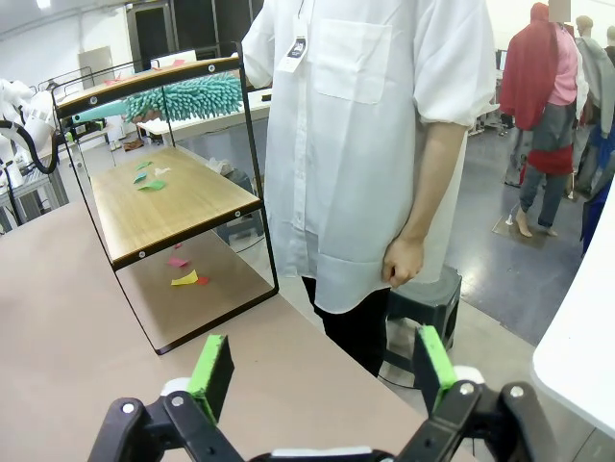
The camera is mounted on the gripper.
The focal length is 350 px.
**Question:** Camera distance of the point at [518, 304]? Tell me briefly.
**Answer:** Estimated at 4.8ft.

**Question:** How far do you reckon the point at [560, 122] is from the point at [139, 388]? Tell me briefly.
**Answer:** They're about 7.3ft apart.

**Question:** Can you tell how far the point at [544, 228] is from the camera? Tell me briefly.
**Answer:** I'd estimate 6.5ft.

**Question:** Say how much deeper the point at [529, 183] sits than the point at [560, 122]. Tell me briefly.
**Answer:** That's about 0.8ft.

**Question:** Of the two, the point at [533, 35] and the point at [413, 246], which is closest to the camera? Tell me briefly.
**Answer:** Going with the point at [413, 246].

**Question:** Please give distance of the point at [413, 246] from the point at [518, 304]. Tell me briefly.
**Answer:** About 4.3ft apart.

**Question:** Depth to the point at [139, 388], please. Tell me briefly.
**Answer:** Depth: 1.3ft.

